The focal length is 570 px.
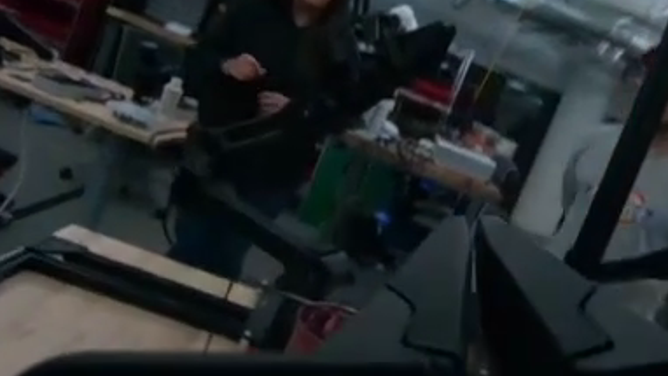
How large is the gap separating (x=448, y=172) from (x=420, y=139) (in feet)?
0.991

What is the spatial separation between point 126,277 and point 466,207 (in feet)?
6.014

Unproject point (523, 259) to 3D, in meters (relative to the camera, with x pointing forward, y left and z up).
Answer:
(0.082, -0.028, -0.011)

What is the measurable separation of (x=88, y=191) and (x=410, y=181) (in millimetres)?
1445

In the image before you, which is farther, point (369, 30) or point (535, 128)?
point (535, 128)

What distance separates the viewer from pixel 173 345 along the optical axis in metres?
0.785

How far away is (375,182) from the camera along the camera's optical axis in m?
2.928

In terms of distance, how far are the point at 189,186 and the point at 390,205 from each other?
6.903ft

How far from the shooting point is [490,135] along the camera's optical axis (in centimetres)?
301.4

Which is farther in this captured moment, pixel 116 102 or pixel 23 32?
pixel 23 32

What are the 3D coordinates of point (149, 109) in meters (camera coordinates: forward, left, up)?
(2.344, 0.709, 0.313)

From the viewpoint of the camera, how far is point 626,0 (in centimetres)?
353.9

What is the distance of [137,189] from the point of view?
345.4 cm

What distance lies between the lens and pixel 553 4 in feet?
12.555

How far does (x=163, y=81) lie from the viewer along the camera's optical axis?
2.488 metres

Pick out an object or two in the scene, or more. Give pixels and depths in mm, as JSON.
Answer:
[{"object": "table", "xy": [77, 97], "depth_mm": 2215}]

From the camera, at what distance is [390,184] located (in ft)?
9.614

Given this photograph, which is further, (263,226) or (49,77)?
(49,77)
